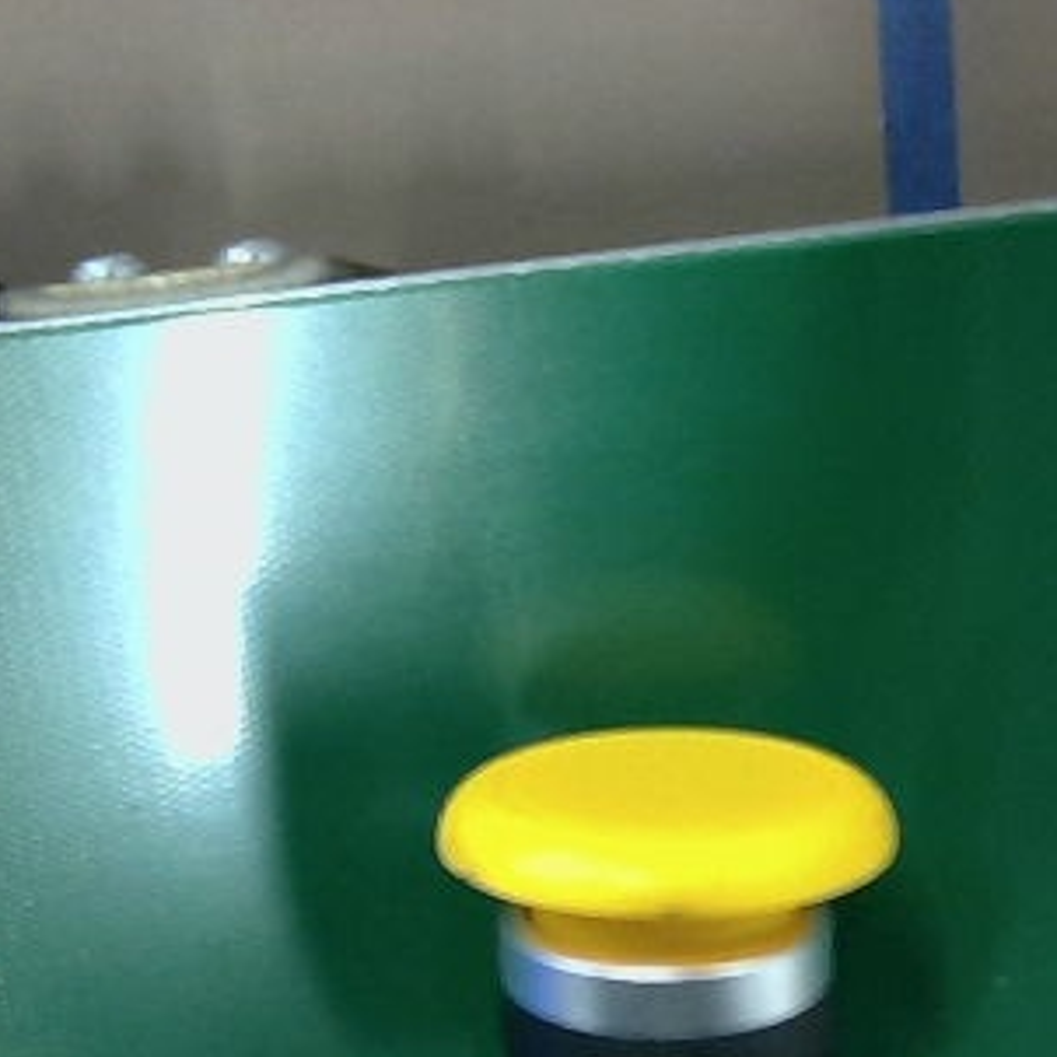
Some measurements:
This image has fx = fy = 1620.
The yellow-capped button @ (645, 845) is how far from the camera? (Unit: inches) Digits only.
5.6
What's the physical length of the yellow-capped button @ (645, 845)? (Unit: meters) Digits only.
0.042
